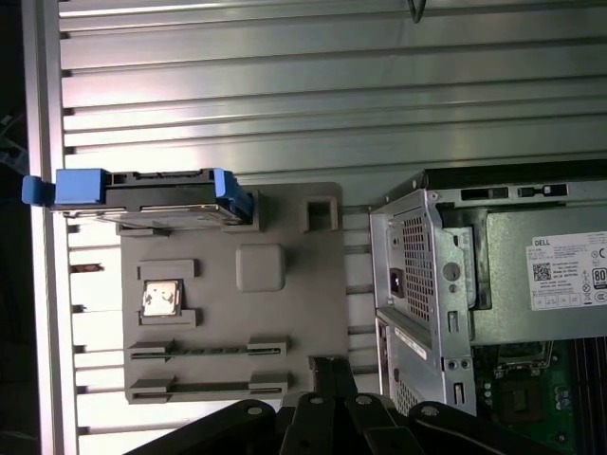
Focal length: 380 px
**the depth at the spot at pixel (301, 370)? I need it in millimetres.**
Around 363mm

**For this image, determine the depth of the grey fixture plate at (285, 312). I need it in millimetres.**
Around 366mm

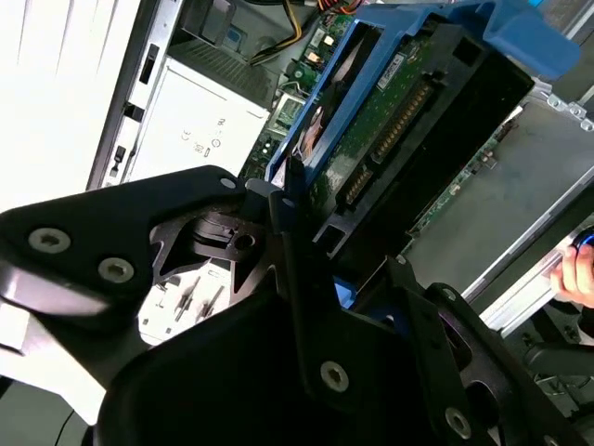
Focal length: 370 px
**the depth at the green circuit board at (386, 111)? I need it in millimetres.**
Around 116mm

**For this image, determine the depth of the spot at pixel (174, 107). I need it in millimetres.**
Around 265mm

